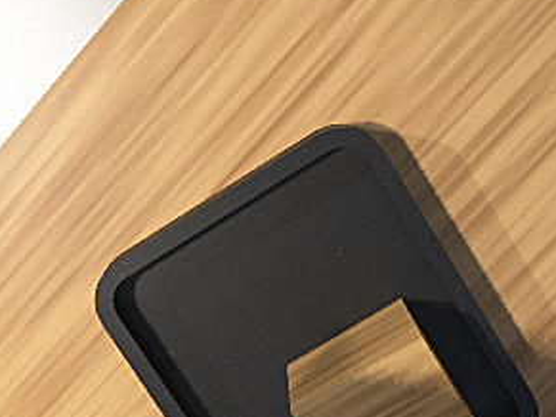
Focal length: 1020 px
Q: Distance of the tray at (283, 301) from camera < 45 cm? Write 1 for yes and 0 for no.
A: 1
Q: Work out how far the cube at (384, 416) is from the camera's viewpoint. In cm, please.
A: approximately 25.9 cm
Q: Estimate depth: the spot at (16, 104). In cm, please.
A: approximately 28.7 cm
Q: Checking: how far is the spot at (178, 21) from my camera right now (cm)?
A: approximately 28.4 cm
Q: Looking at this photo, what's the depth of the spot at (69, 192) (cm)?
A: approximately 29.1 cm
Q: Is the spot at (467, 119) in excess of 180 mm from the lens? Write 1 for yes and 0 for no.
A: 1
